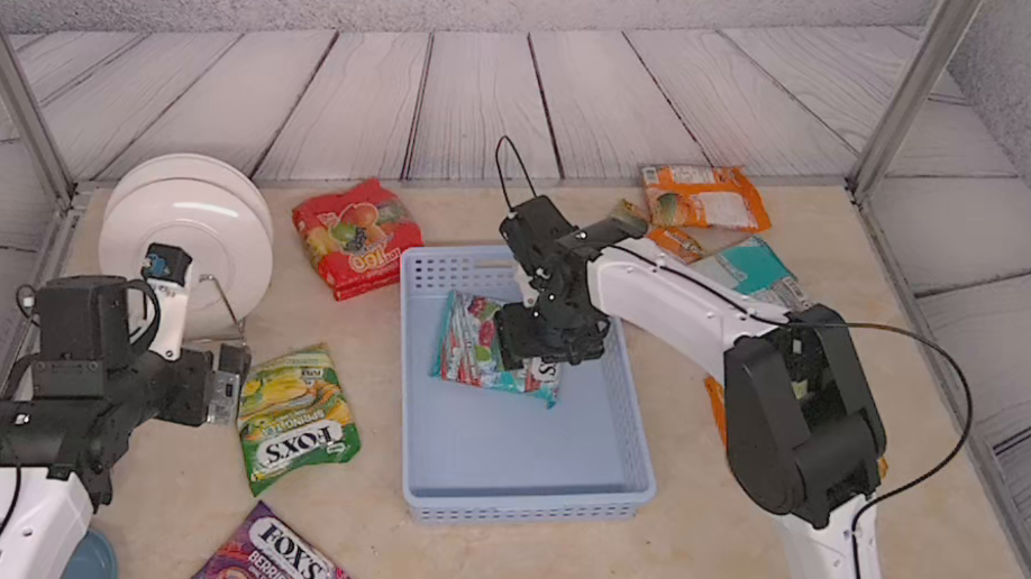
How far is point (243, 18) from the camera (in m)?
1.065
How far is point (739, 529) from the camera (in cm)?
90.5
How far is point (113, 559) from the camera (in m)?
0.881
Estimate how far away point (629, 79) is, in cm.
113.1
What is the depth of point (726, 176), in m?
1.226
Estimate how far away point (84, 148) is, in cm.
122.5
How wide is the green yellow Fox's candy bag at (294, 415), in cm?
12.9
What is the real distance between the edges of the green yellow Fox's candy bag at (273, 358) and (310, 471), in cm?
14.5
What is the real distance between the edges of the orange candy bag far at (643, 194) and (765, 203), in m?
0.170
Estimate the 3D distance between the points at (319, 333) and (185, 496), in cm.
25.2
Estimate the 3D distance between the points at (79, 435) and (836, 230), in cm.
103.6
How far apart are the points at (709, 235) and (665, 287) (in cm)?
52.7
